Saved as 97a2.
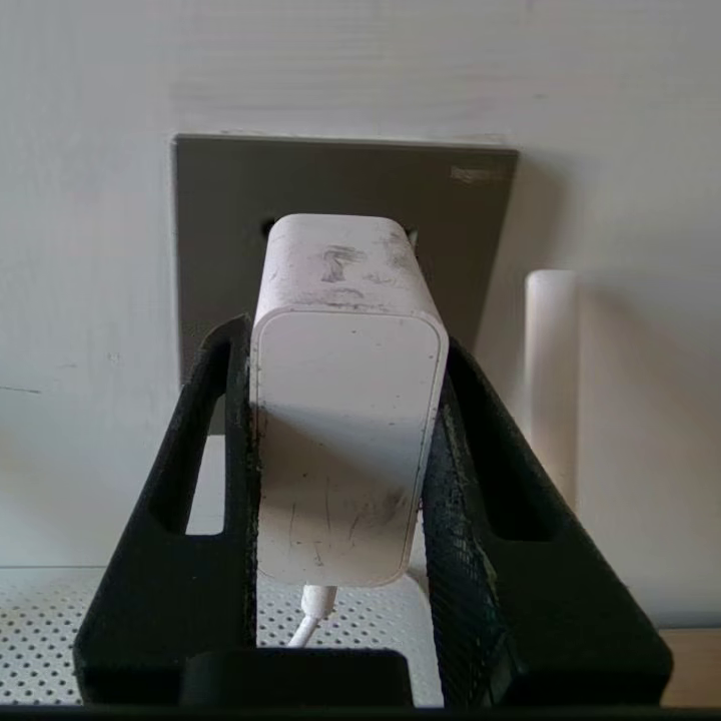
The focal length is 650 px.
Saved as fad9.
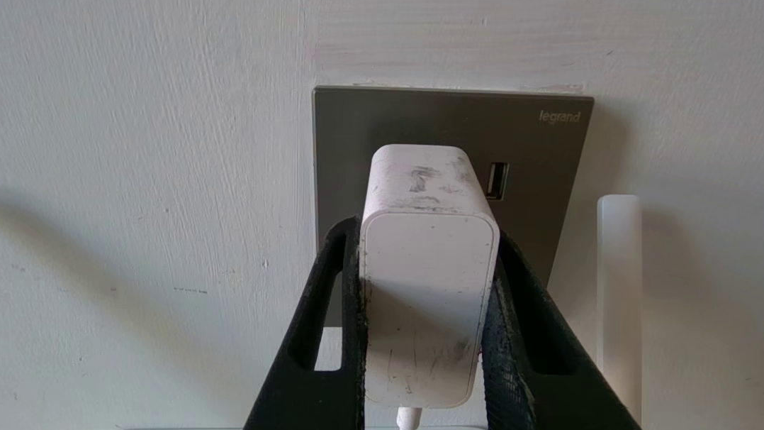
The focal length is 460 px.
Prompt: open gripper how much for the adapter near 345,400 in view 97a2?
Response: In reality, the adapter near 345,400 in view 97a2 is 0.029 m wide.

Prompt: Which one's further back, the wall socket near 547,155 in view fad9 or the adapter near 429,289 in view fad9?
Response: Comparing how far the wall socket near 547,155 in view fad9 and the adapter near 429,289 in view fad9 are from the camera, the farther is the wall socket.

